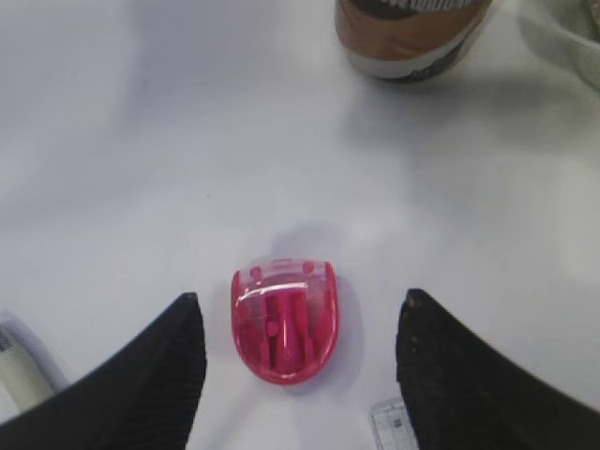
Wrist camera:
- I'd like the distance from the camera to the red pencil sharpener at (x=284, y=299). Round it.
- 16 centimeters
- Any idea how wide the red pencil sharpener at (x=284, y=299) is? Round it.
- 4 centimeters
